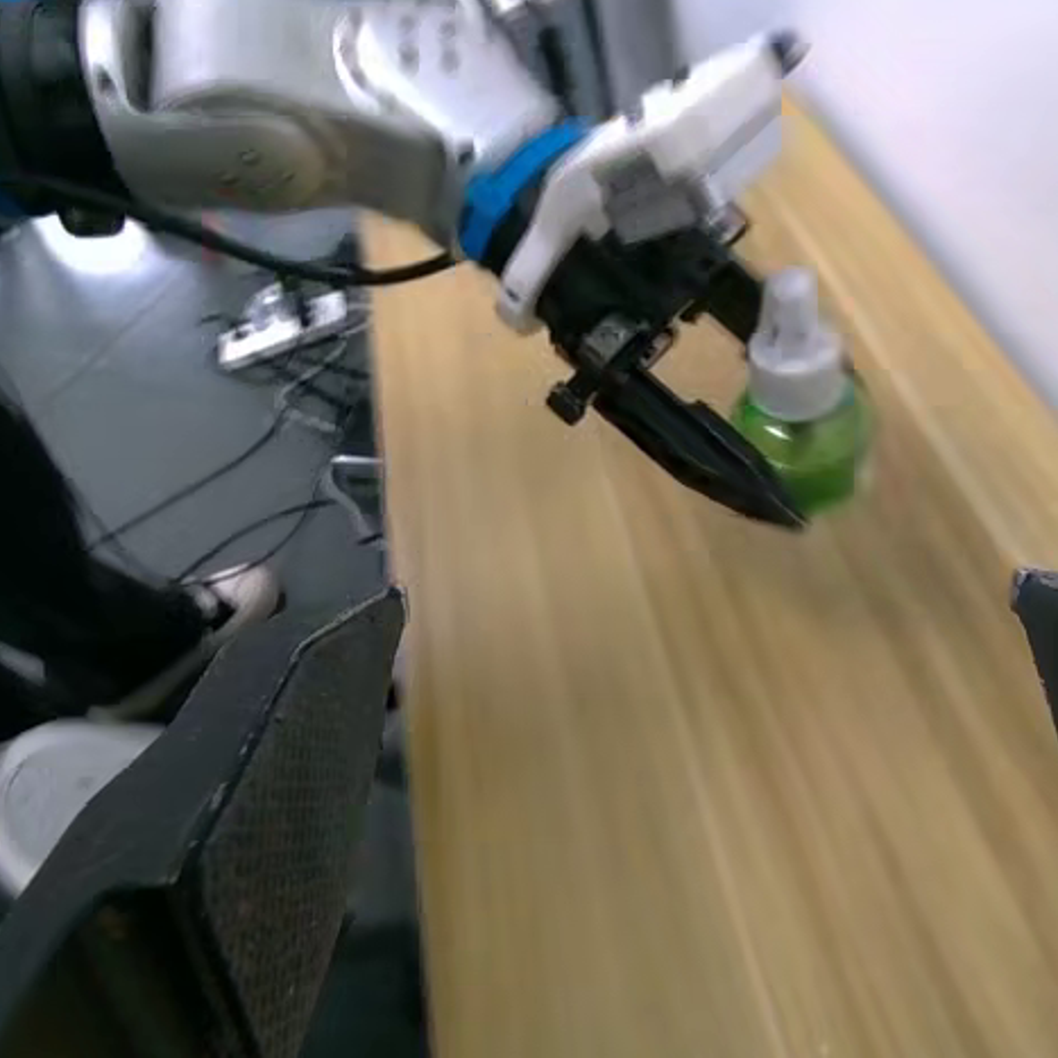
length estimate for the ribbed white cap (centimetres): 5.1
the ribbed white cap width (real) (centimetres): 2.9
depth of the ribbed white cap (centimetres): 27.8
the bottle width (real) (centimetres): 4.4
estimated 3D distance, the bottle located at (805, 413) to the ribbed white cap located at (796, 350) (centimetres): 2.4
